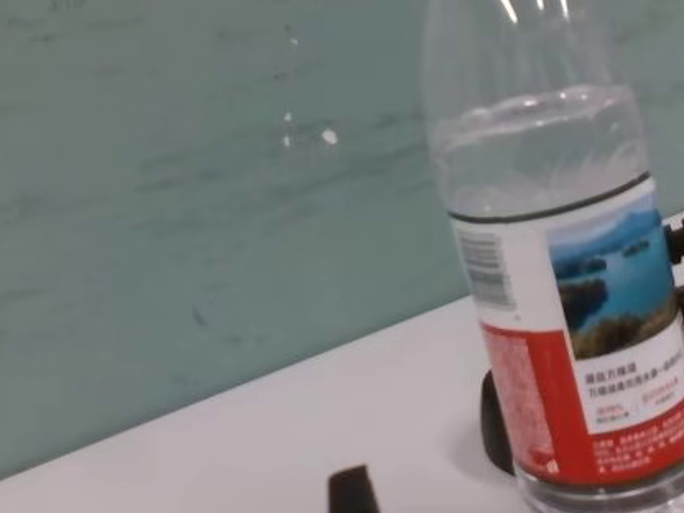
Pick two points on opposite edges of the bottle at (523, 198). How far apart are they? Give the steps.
Physical size ≈ 5.8 cm
Edge pixels: (452, 215), (647, 169)
Size in the image = √((647 − 452)² + (215 − 169)²) = 200 px
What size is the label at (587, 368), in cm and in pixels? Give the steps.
Physical size ≈ 8.6 cm
Edge pixels: (555, 213), (611, 482)
Size in the image = √((611 − 555)² + (482 − 213)²) = 275 px
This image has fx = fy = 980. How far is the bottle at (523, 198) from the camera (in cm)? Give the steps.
Distance = focal length × physical size / size in the image = 980 × 5.8 / 200 = 28.4 cm
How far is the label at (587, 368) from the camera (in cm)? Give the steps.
Distance = focal length × physical size / size in the image = 980 × 8.6 / 275 = 30.6 cm
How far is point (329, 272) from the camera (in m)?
0.590
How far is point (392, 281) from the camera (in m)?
0.606
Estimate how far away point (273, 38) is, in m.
0.556
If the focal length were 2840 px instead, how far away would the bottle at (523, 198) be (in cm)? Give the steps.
Distance = focal length × physical size / size in the image = 2840 × 5.8 / 200 = 82.4 cm
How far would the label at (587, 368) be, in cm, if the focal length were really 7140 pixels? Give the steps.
Distance = focal length × physical size / size in the image = 7140 × 8.6 / 275 = 223.3 cm
